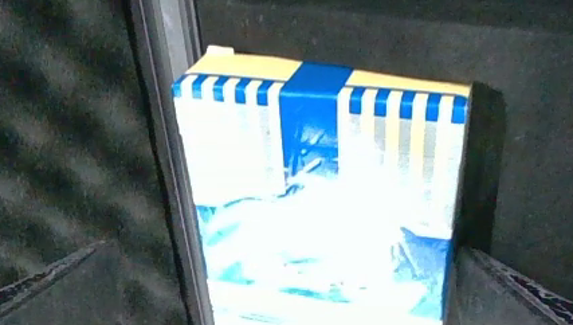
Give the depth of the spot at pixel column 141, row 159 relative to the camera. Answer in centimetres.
18
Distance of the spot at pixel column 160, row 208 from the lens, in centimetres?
19
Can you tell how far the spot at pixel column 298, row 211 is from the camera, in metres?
0.14
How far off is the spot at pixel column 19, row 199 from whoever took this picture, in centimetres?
18
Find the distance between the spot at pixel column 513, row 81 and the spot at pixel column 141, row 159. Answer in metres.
0.11
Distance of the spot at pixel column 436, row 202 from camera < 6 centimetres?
No.
